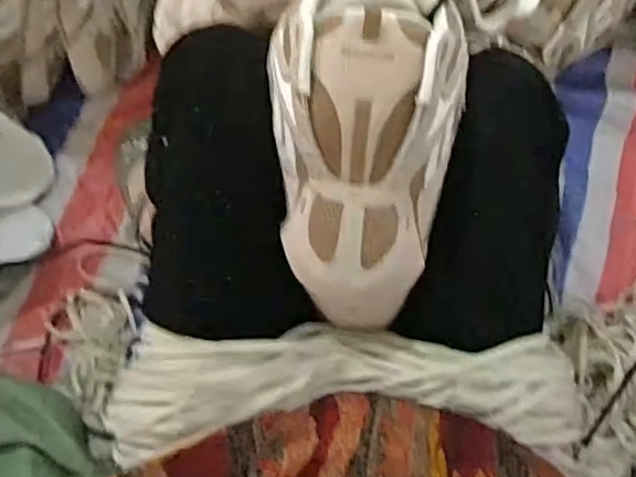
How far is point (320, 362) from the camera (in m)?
0.456
